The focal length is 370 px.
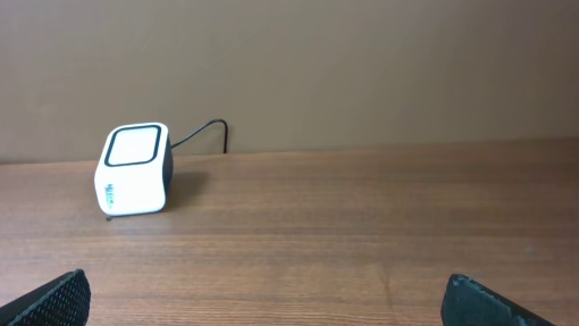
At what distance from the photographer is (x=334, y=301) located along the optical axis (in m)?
0.338

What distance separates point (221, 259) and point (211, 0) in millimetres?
376

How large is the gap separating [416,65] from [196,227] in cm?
40.7

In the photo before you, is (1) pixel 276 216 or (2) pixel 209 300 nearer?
(2) pixel 209 300

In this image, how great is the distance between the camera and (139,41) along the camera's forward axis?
563 mm

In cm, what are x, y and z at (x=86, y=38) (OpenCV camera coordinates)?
(-32.4, -20.0, 56.2)

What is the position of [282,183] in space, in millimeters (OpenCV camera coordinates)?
(-12, 30, 541)

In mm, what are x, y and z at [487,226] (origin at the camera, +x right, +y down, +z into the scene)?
(222, 71, 428)

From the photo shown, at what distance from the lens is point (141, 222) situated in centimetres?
46.5

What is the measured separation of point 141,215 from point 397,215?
0.328 m

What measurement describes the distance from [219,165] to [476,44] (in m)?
0.436

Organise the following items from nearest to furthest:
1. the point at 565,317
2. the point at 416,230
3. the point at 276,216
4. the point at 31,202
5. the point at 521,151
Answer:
the point at 565,317 < the point at 416,230 < the point at 276,216 < the point at 31,202 < the point at 521,151

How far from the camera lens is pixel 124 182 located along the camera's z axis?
459mm

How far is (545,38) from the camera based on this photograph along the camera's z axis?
559 mm

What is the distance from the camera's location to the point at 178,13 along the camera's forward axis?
54.4cm

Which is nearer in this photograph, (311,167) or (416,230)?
(416,230)

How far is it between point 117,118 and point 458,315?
0.642m

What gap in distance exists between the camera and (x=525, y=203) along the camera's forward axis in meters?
0.467

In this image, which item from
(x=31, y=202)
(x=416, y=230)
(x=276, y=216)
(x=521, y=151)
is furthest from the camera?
(x=521, y=151)

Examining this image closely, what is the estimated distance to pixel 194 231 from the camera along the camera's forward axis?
1.452 ft

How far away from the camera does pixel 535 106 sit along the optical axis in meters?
0.606

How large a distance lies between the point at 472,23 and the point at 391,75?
0.133m

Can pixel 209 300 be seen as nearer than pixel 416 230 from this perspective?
Yes
